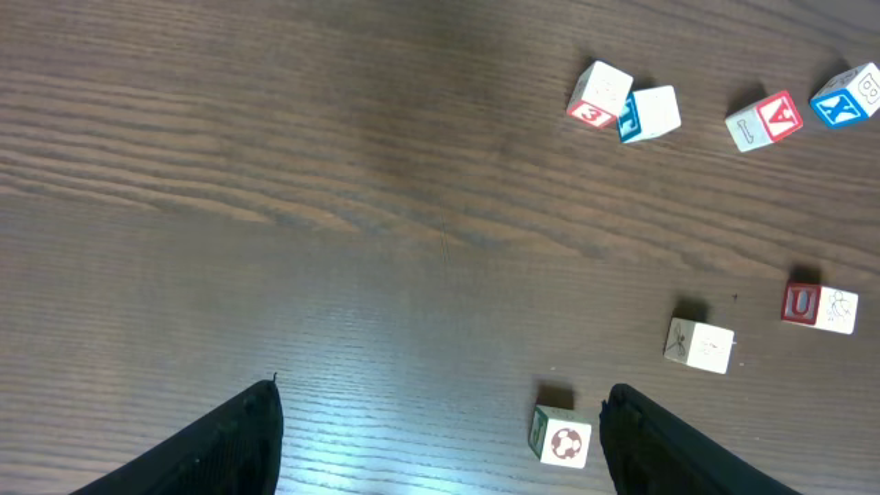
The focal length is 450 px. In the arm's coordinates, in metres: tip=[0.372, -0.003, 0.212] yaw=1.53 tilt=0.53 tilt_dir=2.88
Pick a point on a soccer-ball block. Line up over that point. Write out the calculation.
Soccer-ball block: pixel (560, 428)
Spot straight below the gripper: (400, 315)
Gap right in the image ≈ 0.103 m
Gap up in the image ≈ -0.071 m
Image right, in the arm's axes = (cos(yaw), sin(yaw)) = (cos(1.53), sin(1.53)) = (0.041, 0.999)
Image up, in the arm's axes = (-sin(yaw), cos(yaw)) = (-0.999, 0.041)
Move = gap right × image right + gap up × image up = 0.103 × (0.041, 0.999) + (-0.071) × (-0.999, 0.041) = (0.075, 0.100) m
Goal = tip + move = (0.372, -0.003) + (0.075, 0.100) = (0.447, 0.097) m
Length of the move = √(0.075² + 0.100²) = 0.125 m
Lined up to begin with (within 0.02 m)? 0.125 ≥ 0.02, so no
